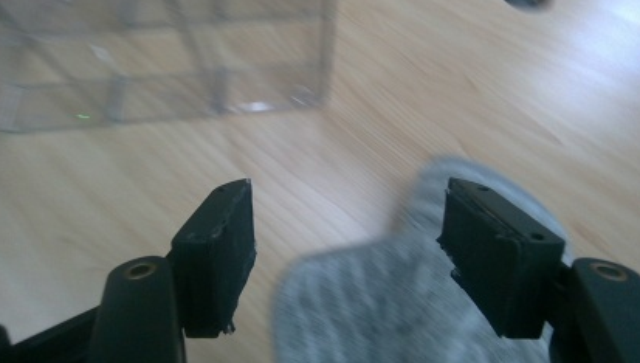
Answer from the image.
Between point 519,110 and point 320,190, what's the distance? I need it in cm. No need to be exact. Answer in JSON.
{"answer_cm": 17}
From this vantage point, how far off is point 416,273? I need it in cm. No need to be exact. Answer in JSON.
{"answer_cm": 21}
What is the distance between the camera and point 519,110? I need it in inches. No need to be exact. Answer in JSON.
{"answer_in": 10}
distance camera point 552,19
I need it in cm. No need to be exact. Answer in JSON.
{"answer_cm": 30}
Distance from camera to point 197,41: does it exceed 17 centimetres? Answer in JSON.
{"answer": true}
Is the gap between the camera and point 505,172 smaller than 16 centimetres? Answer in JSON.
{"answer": false}
